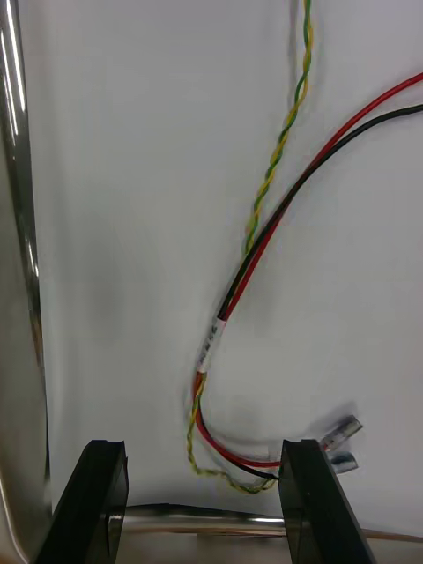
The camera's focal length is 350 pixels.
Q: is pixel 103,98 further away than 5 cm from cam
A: yep
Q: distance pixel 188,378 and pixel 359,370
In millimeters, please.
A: About 67 mm.
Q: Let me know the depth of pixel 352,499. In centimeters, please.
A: Its depth is about 15.5 cm.
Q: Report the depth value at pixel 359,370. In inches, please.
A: 5.4 in.
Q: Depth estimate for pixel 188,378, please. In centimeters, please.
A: Its depth is about 13.8 cm.
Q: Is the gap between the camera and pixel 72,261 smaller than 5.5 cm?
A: nope
